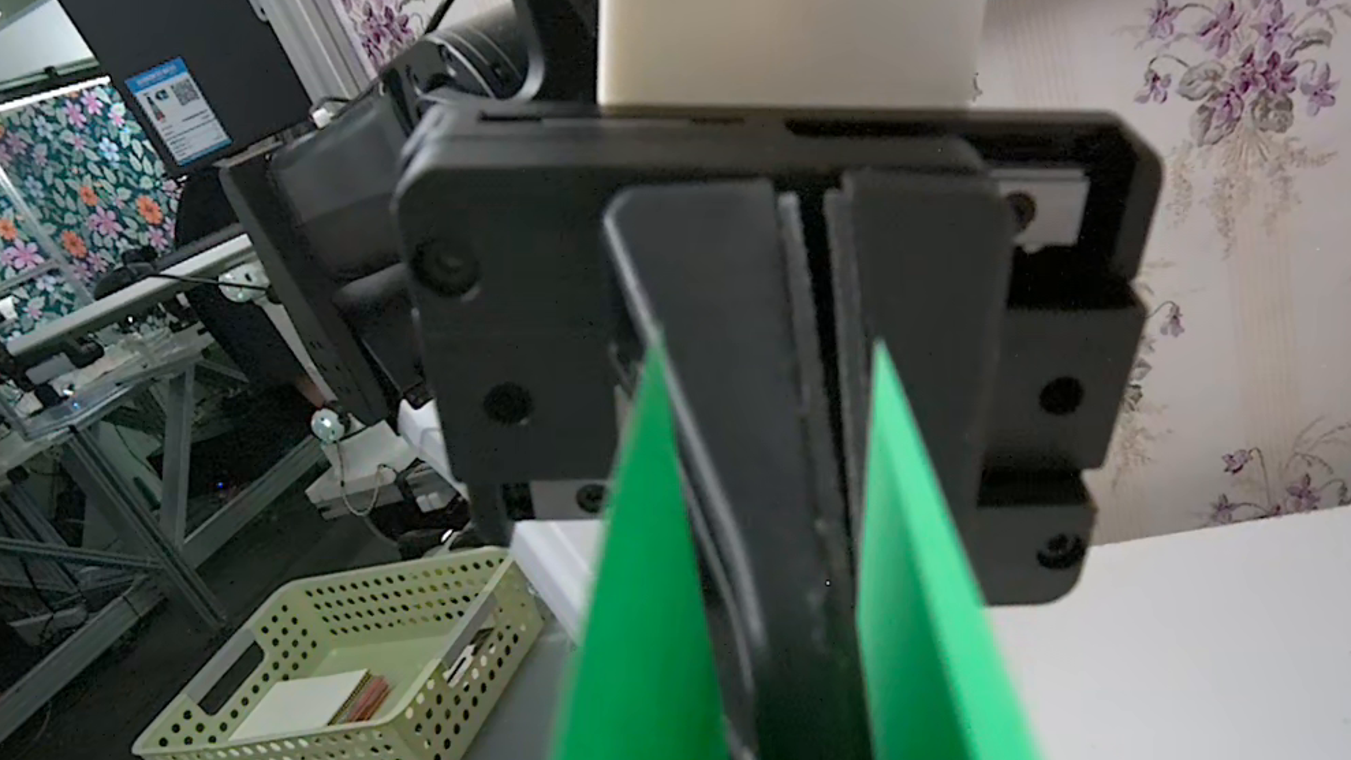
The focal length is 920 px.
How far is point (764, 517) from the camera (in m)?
0.08
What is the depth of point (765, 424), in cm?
8.6
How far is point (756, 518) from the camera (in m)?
0.08
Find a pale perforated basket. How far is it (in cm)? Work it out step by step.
Pixel: (451, 671)
Endpoints: (151, 724), (522, 658)
Span in the image = √((522 - 151)² + (724 - 658)²) = 377 px
True span ≈ 32.4 cm
Depth = focal length × true span / span in the image = 920 × 32.4 / 377 = 79.1 cm
